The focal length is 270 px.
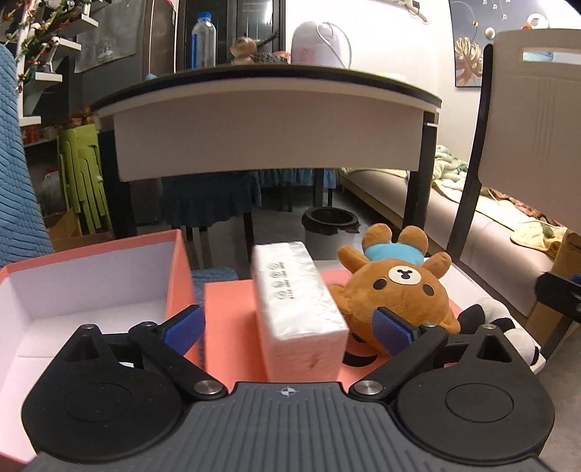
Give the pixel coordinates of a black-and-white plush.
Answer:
(508, 334)

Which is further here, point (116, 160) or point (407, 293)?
point (116, 160)

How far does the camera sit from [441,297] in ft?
0.771

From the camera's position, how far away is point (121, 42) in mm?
1163

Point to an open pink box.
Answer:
(178, 265)

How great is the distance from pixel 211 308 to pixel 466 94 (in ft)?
8.430

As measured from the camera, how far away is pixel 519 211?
31.86 inches

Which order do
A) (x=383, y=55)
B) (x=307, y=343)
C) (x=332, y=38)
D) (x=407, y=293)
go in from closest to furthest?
(x=307, y=343), (x=407, y=293), (x=332, y=38), (x=383, y=55)

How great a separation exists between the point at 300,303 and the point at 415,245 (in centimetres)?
23.1

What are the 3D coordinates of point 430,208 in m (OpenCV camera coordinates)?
(0.630, -0.154, 1.075)

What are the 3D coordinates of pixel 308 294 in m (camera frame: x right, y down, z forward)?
(0.017, 0.039, 0.211)

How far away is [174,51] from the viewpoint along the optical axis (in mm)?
1688

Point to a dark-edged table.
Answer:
[269, 109]

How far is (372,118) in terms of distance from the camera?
1.640 feet

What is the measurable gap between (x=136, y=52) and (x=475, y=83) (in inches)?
101.42

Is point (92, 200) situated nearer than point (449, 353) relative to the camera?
No

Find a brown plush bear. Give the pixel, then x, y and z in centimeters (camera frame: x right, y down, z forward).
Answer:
(399, 291), at (10.4, 4.3, 23.4)

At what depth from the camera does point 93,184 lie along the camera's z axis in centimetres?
133.7

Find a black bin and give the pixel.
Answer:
(329,222)

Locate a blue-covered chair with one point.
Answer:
(18, 182)

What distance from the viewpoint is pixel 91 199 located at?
1343 millimetres

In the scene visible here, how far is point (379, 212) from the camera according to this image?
1598 mm

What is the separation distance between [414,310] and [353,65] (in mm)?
2442
